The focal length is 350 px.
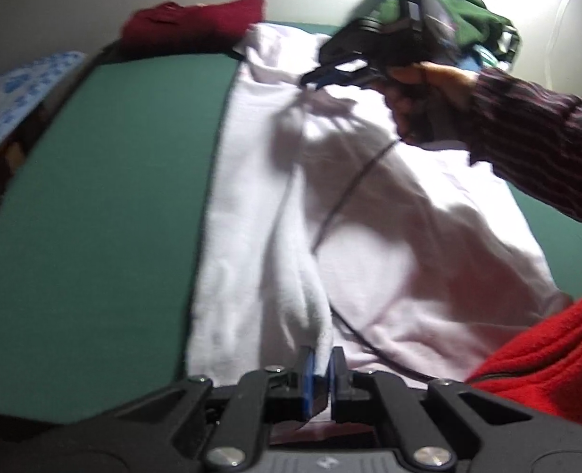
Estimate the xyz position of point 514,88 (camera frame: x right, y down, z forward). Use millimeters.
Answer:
(181, -130, 233)

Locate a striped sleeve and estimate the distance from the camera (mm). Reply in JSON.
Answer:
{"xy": [579, 153], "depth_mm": 195}

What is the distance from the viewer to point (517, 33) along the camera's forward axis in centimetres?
58.6

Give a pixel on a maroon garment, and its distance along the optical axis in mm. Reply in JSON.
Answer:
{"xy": [192, 23], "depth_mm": 505}

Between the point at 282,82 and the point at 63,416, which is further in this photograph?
the point at 282,82

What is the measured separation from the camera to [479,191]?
1.202 feet

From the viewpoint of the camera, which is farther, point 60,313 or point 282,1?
point 282,1

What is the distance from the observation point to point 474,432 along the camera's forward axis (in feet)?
0.186

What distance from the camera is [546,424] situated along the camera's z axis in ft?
0.171

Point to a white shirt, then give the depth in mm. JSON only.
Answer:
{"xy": [367, 219], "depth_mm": 314}

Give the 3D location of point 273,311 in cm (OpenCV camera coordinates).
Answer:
(-1.2, 5.0, 23.0)

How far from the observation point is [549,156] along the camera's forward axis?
21.8cm

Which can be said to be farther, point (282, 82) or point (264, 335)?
point (282, 82)

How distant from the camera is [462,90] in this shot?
262 millimetres

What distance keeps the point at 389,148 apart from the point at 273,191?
0.526 ft

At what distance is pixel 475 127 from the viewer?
259 mm

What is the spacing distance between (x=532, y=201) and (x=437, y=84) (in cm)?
23.0

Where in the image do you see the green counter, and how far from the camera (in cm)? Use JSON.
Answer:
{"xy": [99, 219], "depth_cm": 28.9}

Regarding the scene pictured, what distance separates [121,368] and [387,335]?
18.9 centimetres

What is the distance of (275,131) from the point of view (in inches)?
14.92

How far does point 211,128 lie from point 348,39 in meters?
0.181
